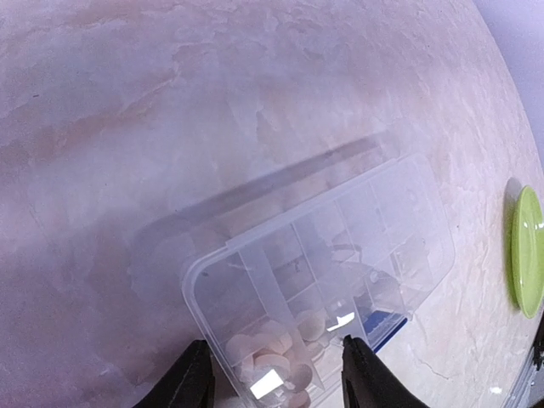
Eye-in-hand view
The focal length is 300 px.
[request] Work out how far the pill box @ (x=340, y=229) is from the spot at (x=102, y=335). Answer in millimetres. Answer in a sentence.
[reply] The Euclidean distance from the pill box @ (x=340, y=229) to the spot at (x=102, y=335) measures 105 mm.
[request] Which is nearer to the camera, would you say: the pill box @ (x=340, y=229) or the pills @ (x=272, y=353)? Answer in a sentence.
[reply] Looking at the pill box @ (x=340, y=229) and the pills @ (x=272, y=353), what sits nearer the lens is the pills.
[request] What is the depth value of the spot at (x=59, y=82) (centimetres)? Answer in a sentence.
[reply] The distance between the lens and the spot at (x=59, y=82) is 8.4 cm.
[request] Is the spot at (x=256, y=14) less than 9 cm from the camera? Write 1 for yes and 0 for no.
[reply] 0
